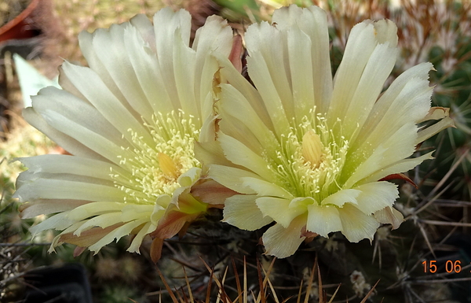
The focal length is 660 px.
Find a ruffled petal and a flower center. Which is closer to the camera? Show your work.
Ruffled petal: at (244, 212), depth ≈ 15.2 cm
Flower center: at (158, 157), depth ≈ 19.6 cm
Compare the depths: 15.2 < 19.6
Closer to the camera: ruffled petal
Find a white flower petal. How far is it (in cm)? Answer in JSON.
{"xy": [362, 73], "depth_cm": 17.5}
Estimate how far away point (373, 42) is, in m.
0.169
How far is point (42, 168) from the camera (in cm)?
17.7
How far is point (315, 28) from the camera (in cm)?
17.4
